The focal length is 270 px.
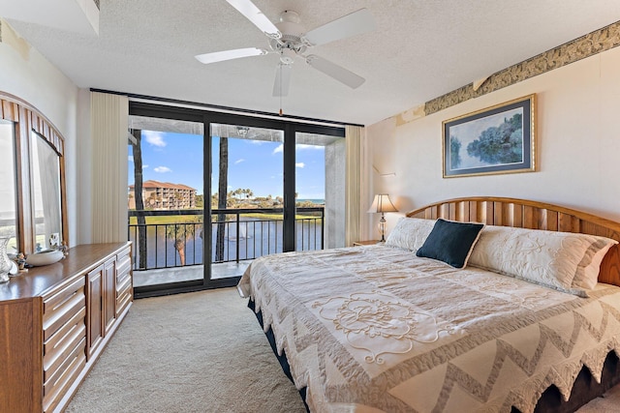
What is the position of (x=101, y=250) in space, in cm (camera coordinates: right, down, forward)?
(-194, 41, 254)

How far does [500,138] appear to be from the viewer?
2.69 m

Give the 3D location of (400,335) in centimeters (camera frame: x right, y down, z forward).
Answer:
(39, 55, 118)

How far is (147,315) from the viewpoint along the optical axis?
2.87 m

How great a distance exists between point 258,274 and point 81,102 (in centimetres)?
284

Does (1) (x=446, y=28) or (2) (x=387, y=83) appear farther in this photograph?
(2) (x=387, y=83)

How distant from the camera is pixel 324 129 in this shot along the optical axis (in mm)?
4434

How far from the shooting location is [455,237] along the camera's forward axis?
2410 millimetres

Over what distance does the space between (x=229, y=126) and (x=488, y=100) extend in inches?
126

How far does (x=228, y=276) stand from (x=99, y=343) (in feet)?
6.53

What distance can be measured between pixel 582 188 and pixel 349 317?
2.21 meters

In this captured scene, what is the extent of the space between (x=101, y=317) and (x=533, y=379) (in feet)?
9.23

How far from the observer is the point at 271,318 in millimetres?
1799

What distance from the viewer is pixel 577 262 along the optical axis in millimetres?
1776

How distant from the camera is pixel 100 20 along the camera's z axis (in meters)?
1.90

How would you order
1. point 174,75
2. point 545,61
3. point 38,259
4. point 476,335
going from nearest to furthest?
point 476,335
point 38,259
point 545,61
point 174,75

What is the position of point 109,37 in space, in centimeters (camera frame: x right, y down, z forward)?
(-152, -129, 208)

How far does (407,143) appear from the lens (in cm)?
384

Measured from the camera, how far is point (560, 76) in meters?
2.26

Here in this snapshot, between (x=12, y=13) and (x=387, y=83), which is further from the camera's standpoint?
(x=387, y=83)

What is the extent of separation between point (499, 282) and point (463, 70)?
197cm

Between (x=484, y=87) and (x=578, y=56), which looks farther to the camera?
(x=484, y=87)

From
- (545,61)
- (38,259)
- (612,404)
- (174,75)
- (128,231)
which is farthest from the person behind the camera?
(128,231)
